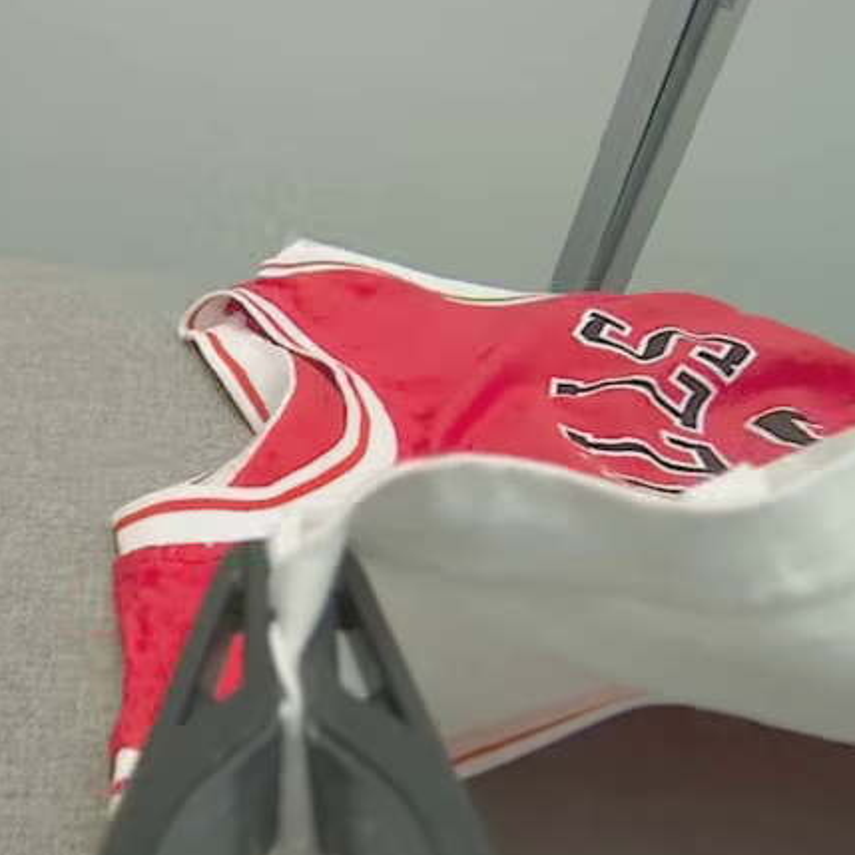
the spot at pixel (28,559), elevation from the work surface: 0.0 centimeters
